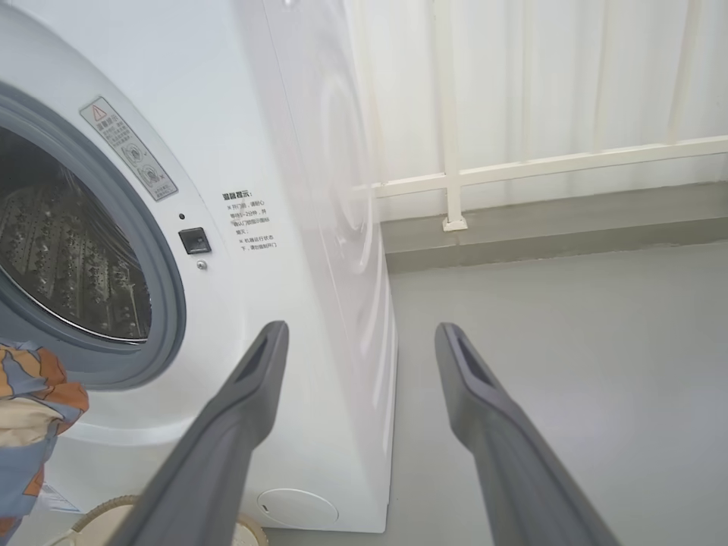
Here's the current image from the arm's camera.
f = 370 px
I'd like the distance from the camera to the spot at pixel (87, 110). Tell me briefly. The spot at pixel (87, 110) is at a depth of 25 cm.
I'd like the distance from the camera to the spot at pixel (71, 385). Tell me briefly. The spot at pixel (71, 385) is at a depth of 30 cm.
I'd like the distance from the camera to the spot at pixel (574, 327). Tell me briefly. The spot at pixel (574, 327) is at a depth of 79 cm.
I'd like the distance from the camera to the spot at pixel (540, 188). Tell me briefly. The spot at pixel (540, 188) is at a depth of 115 cm.
